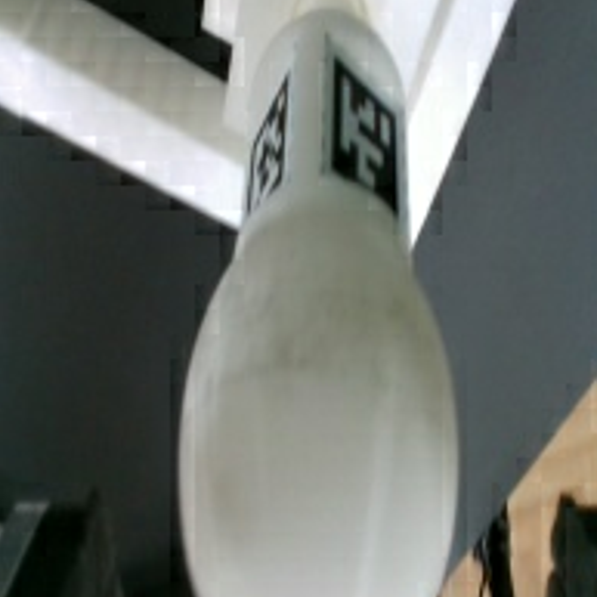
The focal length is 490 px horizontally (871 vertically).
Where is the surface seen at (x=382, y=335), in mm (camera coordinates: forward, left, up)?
(88, -15, -4)

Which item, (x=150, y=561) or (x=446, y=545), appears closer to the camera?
(x=446, y=545)

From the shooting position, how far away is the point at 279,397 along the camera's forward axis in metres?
0.084

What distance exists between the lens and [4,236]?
275 millimetres

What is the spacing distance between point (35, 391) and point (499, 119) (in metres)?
0.302

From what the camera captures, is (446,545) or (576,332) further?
(576,332)

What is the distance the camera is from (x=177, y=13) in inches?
8.42

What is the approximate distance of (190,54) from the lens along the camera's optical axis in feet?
0.726

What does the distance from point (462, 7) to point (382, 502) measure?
0.127 metres

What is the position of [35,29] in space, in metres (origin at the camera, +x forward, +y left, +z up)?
(0.195, 0.105, 0.061)

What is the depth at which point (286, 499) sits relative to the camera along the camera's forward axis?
85 mm

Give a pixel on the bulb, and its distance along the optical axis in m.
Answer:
[313, 403], 0.083 m

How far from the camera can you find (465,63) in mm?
184

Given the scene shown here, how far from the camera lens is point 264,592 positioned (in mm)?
87

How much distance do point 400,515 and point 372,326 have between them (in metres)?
0.019

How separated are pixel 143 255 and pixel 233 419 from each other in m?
0.205

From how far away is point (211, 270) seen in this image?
0.278m

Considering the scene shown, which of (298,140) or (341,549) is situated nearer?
(341,549)
